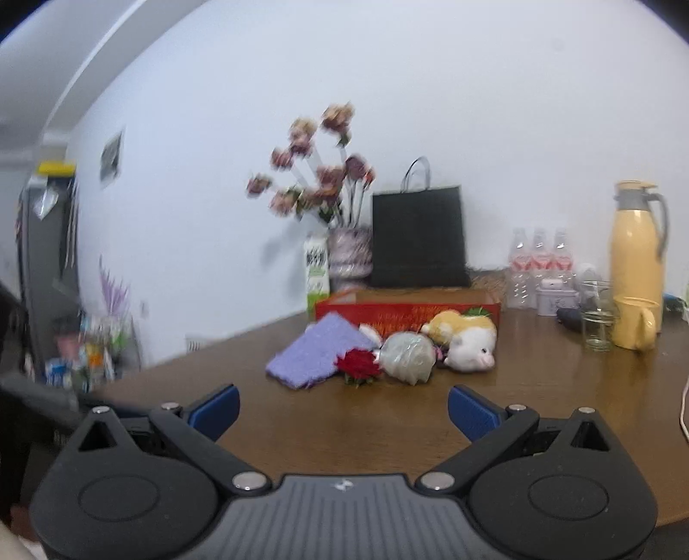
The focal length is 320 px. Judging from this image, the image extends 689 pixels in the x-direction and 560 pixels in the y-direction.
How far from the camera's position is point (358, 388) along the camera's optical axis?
37.7 centimetres

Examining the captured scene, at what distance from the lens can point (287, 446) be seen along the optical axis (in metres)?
0.261

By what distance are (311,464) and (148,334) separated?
174.1 cm

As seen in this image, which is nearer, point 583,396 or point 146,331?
point 583,396

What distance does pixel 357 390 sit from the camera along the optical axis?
0.370 meters

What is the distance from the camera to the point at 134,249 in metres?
1.527

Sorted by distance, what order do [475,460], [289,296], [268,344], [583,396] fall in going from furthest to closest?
[289,296]
[268,344]
[583,396]
[475,460]

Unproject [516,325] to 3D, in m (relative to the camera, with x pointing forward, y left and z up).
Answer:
(0.606, -0.360, -0.031)

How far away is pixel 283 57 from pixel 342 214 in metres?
0.782

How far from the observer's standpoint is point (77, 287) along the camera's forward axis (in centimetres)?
199.6

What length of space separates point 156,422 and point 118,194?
7.083 feet

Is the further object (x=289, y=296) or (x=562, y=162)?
(x=289, y=296)

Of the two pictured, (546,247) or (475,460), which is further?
(546,247)

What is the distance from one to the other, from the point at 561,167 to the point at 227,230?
121.2cm

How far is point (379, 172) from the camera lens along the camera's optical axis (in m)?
0.917

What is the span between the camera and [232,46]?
105.3cm

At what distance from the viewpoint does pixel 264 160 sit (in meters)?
1.084

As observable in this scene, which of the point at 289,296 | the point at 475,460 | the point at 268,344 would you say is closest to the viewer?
the point at 475,460

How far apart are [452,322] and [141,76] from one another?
235.8cm

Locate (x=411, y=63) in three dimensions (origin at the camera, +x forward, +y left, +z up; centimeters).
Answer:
(79.7, -21.5, 80.6)

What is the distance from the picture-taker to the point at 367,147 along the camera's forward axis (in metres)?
0.915

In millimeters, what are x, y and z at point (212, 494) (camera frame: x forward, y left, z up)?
(49, 25, -34)

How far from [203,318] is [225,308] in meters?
0.161
